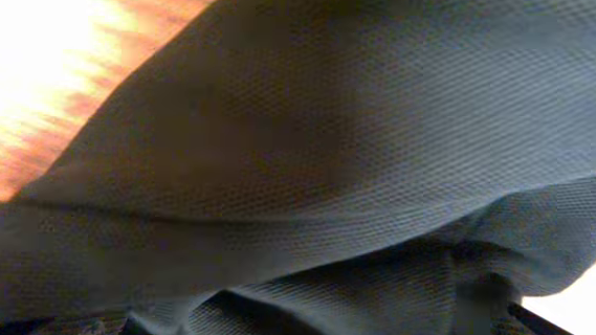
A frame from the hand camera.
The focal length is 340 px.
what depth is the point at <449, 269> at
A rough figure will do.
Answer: Close to 9 cm.
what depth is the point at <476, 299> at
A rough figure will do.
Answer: Close to 9 cm.
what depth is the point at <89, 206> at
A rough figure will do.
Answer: Close to 7 cm.
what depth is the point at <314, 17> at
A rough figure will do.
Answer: Close to 7 cm.
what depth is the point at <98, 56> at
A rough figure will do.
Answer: Close to 9 cm.
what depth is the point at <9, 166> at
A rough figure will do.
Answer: Close to 10 cm.
